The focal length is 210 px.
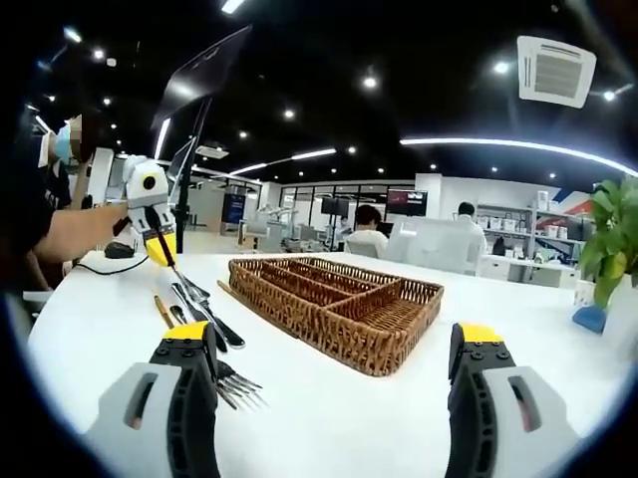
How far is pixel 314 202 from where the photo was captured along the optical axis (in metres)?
4.95

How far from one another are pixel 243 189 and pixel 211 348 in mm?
5326

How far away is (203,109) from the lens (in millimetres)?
661

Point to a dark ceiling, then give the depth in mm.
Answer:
[299, 60], 1766 mm

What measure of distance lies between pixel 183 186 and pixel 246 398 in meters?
0.83

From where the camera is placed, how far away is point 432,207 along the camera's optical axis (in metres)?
4.03

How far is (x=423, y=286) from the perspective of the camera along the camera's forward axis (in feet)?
1.26

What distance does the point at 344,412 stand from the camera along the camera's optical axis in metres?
0.13

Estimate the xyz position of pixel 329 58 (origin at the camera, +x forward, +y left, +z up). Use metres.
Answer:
(1.715, -0.004, 2.011)

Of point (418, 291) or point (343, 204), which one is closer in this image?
point (418, 291)

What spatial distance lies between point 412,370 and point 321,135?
3.92 meters

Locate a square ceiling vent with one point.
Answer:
(555, 68)

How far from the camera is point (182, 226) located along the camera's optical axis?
715mm

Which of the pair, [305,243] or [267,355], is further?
[305,243]

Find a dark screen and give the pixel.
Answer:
(404, 199)

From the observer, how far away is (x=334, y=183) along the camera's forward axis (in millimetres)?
4999

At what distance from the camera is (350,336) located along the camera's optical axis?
0.645 feet

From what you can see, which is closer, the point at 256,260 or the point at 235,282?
the point at 235,282

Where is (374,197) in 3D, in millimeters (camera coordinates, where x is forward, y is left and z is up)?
(4813, -1058, 958)

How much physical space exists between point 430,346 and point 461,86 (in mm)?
2728
